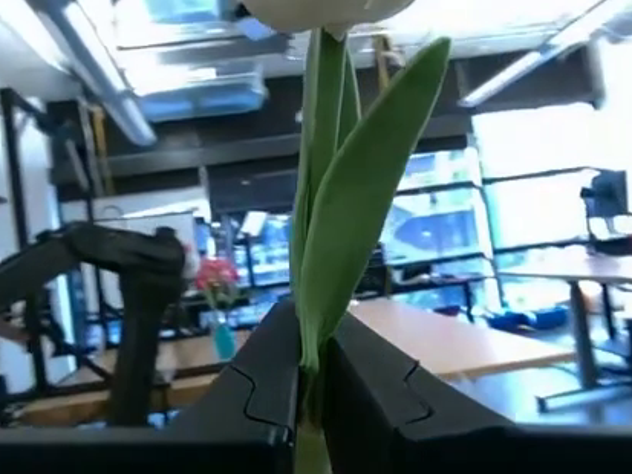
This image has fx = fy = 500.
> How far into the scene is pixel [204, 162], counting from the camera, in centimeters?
482.1 centimeters.
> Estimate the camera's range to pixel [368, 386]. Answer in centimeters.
6.9 centimeters.
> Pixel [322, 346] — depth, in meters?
0.087 meters.
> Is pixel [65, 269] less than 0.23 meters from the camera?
No.
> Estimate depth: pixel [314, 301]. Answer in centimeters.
9.0 centimeters.
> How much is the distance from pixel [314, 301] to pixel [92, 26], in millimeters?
2708 millimeters.
